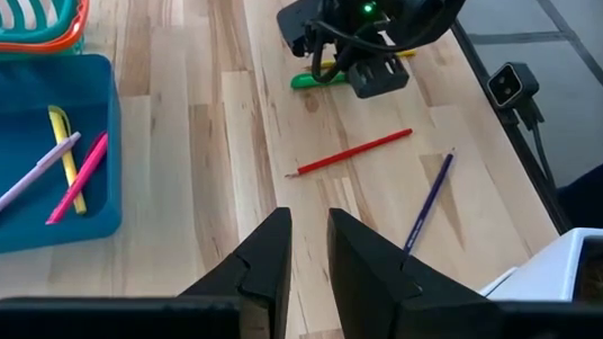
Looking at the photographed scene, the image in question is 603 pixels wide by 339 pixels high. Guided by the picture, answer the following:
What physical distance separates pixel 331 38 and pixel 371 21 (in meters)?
0.044

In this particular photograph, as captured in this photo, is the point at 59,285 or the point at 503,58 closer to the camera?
the point at 59,285

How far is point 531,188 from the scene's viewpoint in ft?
1.528

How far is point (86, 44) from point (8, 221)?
9.64 inches

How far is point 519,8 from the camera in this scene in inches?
86.14

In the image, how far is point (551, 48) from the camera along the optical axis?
6.732 feet

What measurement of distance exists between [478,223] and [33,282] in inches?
18.40

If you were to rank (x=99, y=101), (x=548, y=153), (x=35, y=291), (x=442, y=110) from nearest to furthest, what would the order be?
(x=35, y=291) → (x=99, y=101) → (x=442, y=110) → (x=548, y=153)

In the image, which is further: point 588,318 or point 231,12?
point 231,12

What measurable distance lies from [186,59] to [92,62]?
0.414 feet

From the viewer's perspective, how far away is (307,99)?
473 millimetres

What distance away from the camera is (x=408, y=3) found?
1.014ft

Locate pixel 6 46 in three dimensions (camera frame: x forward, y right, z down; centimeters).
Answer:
(32.4, -27.9, -11.6)

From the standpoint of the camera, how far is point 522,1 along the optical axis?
2.225 metres

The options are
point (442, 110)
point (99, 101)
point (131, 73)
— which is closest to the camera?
point (99, 101)

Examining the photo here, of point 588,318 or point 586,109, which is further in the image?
point 586,109

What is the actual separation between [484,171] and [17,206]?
20.74 inches

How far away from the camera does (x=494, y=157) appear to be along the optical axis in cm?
47.9

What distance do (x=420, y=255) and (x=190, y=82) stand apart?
1.119ft

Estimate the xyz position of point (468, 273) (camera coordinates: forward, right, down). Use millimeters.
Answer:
(403, 179, 111)

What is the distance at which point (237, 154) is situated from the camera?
1.376 feet

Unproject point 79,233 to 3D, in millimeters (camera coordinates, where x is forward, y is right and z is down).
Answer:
(332, -210, 61)

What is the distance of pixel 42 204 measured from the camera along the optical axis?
0.353 meters
